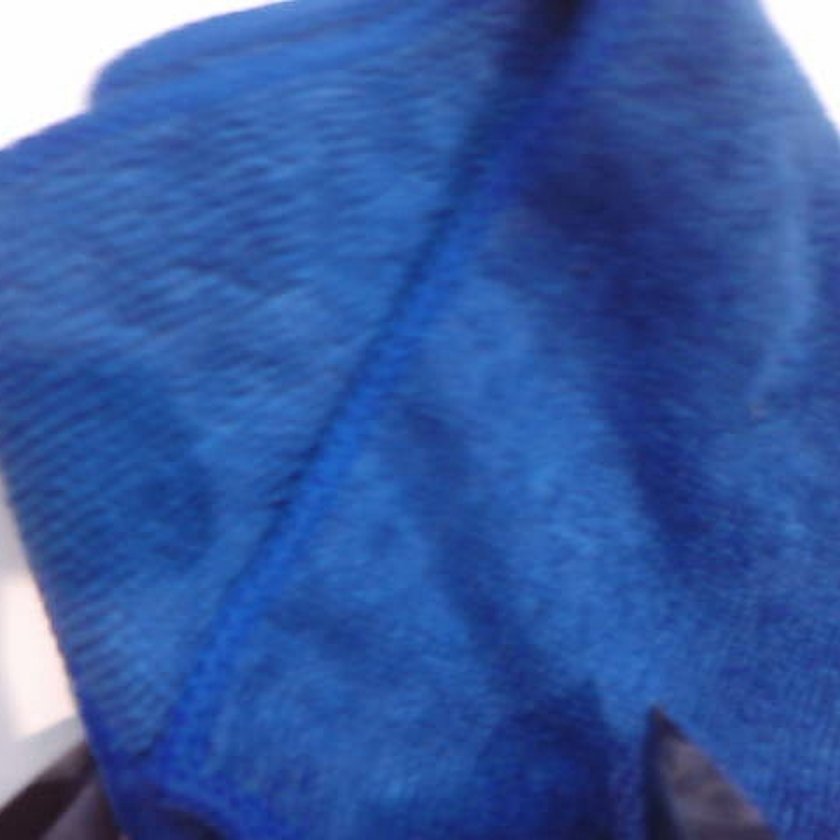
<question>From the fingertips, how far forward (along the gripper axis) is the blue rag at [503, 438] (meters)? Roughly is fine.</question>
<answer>About 0.04 m.</answer>
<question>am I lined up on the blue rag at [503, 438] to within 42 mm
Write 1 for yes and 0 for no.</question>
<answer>1</answer>
